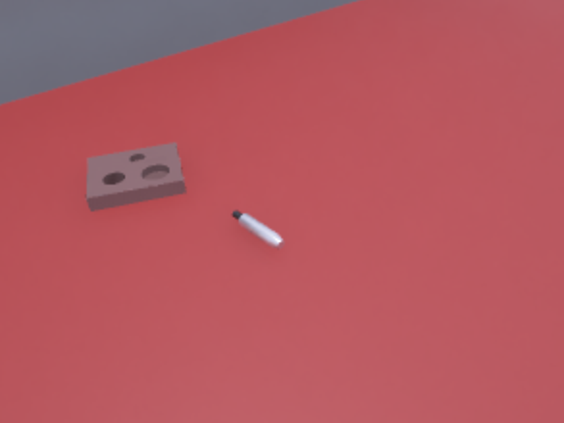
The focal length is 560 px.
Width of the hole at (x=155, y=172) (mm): 22
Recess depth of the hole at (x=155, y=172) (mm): 6
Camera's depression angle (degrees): 37
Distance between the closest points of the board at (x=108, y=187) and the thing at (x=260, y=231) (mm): 54
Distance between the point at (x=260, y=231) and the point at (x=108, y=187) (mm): 130
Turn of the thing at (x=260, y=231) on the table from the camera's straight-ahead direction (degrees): 38
